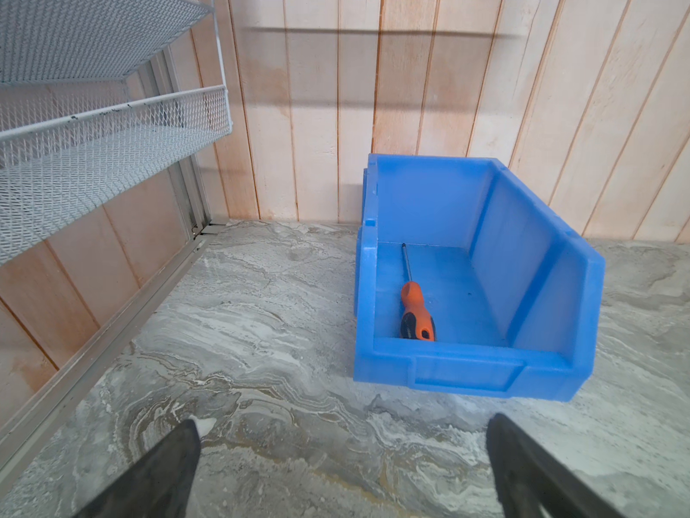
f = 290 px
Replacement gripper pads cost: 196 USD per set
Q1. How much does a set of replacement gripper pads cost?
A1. A set of replacement gripper pads costs 196 USD.

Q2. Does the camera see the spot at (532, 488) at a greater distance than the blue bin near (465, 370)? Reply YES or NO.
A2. NO

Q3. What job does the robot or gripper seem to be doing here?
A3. It seems to be putting a hand tool into an open container or taking it out.

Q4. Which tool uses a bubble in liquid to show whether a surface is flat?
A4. A spirit level

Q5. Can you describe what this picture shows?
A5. A blue plastic bin holding an orange and black screwdriver sits on a grey marbled surface by a wood-panelled wall, with white wire mesh shelving on the left and two dark gripper fingers at the bottom.

